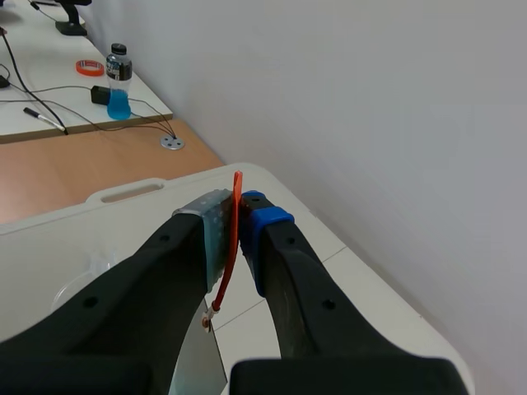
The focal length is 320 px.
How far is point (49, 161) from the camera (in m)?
0.808
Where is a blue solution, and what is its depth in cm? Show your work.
Pixel: (119, 110)
Opposite edges: (118, 90), (118, 119)
Apparent size = 119 - 90 = 29 px
Physical size ≈ 8.9 cm
Depth = focal length * physical size / apparent size = 320 * 8.9 / 29 = 98.2 cm
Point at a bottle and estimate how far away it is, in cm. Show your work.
Pixel: (118, 62)
Opposite edges: (119, 44), (119, 119)
Apparent size = 119 - 44 = 75 px
Physical size ≈ 22.3 cm
Depth = focal length * physical size / apparent size = 320 * 22.3 / 75 = 95.1 cm
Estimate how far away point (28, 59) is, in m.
1.085
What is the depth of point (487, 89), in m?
0.480
